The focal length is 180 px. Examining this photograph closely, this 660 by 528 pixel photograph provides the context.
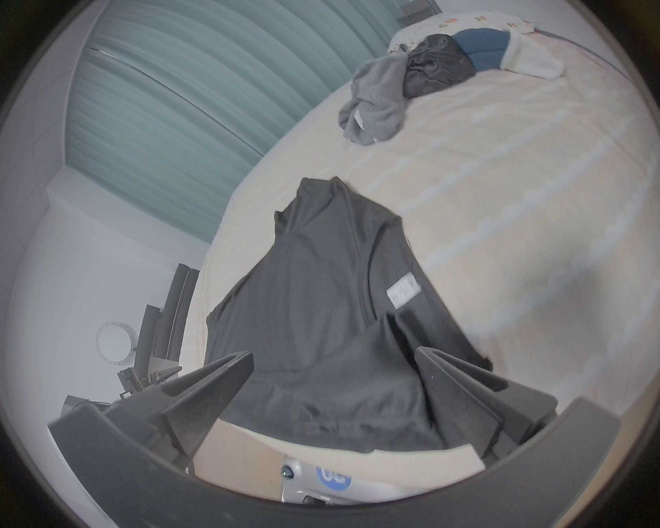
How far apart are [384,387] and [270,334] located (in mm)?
197

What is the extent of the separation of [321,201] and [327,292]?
0.564ft

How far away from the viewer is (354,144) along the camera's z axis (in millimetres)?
343

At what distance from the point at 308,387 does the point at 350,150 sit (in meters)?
0.429

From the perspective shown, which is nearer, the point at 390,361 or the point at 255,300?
the point at 390,361

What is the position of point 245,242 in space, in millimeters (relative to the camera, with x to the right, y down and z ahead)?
(-280, -73, 557)

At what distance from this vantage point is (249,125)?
46.70 inches

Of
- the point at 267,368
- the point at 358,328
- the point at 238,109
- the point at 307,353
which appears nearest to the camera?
the point at 358,328

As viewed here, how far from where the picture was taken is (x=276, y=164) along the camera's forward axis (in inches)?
29.02

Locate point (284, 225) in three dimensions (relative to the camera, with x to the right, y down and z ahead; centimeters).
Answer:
(-10.0, -8.6, 38.2)

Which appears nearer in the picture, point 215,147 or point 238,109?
point 238,109

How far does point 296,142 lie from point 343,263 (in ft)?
2.404

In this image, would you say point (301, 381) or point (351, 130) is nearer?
point (301, 381)

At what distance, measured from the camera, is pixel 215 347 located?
1.318ft

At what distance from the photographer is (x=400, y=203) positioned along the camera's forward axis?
0.690ft

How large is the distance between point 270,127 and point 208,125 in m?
0.572

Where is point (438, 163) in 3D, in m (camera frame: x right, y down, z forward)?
(0.141, -0.131, 0.191)

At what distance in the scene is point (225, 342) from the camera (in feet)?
1.211

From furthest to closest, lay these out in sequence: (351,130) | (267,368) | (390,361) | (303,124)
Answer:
(303,124)
(351,130)
(267,368)
(390,361)

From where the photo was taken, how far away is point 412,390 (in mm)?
122

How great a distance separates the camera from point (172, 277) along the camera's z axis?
6.103 feet

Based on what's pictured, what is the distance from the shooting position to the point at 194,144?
1227 mm

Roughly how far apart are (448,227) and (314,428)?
0.262 meters
